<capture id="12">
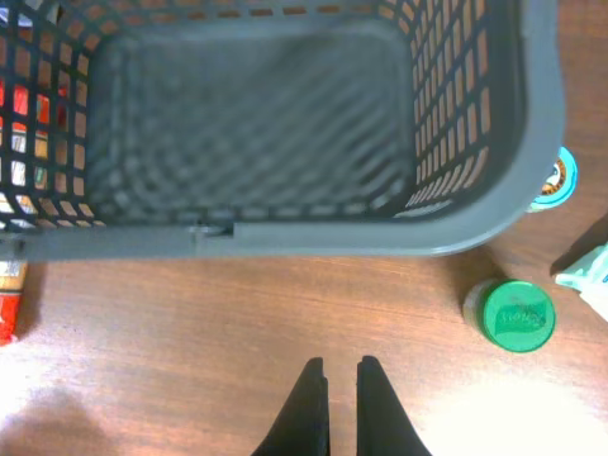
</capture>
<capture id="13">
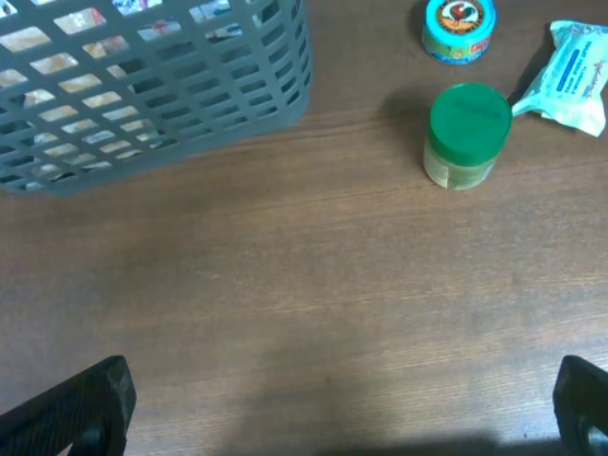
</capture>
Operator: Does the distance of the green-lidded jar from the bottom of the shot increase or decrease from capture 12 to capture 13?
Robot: increase
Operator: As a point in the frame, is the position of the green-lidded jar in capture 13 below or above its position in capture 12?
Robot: above
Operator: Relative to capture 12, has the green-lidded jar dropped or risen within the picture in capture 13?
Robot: risen
